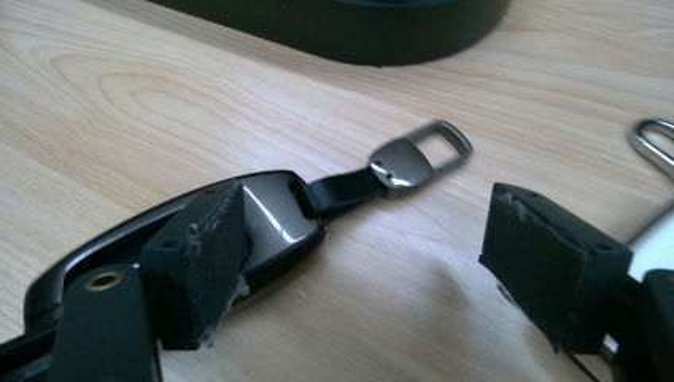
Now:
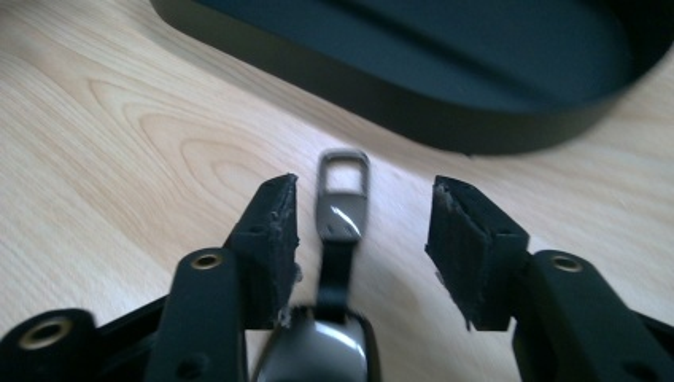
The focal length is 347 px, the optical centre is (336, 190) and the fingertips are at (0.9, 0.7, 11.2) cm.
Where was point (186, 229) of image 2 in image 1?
[107, 150]
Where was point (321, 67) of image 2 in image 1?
out of view
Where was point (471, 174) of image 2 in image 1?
[380, 80]
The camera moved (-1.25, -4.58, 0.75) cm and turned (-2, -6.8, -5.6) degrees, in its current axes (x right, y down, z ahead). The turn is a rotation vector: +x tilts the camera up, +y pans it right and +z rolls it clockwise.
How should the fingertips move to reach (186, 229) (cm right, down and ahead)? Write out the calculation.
Match in image 1: (107, 150)
Lens distortion: small
Without the rotation = (107, 150) rotated by (2, 6.8, 5.6) degrees = (166, 122)
Disparity in y = 122 - 229 = -107 px
Pixels from centre = 122 - 190 = -68 px
Depth = (focal length * move down - pixels from centre * move ahead) / disparity = (347 * (-4.58) - (-68) * 0.75) / (-107) = (-1589.26 - (-51)) / (-107) = -1538.26 / (-107) = 14.4 cm
Right of the camera = (x - centre x) * depth / focal length = (186 - 336) * 14.4 / 347 = -6.2 cm
Down from the camera = (y - centre y) * depth / focal length = (229 - 190) * 14.4 / 347 = 1.6 cm
From the fingertips = (right, down, depth) - fingertips = (-6.2, 1.6, 14.4) - (0.9, 0.7, 11.2) = (-7.1, 0.9, 3.2) cm
Between the fingers? no
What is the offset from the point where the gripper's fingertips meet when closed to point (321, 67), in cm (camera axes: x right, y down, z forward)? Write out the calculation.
Match in image 1: out of view, so can't triangulate
Depth by eye: about 14.9 cm
Right of the camera = (x - centre x) * depth / focal length = (321 - 336) * 14.9 / 347 = -0.6 cm
Down from the camera = (y - centre y) * depth / focal length = (67 - 190) * 14.9 / 347 = -5.3 cm
From the fingertips = (right, down, depth) - fingertips = (-0.6, -5.3, 14.9) - (0.9, 0.7, 11.2) = (-1.5, -6.0, 3.7) cm
Between the fingers? no
